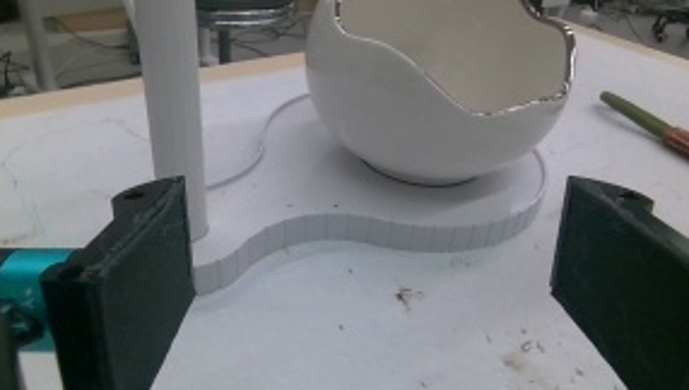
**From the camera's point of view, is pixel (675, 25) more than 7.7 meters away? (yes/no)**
No

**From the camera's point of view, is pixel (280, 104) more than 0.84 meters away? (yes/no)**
No

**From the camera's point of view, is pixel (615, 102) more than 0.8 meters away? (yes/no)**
No

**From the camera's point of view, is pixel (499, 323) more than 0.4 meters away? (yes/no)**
No

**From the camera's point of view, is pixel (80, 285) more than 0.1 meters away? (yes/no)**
No

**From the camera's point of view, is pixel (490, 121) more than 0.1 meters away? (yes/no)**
Yes

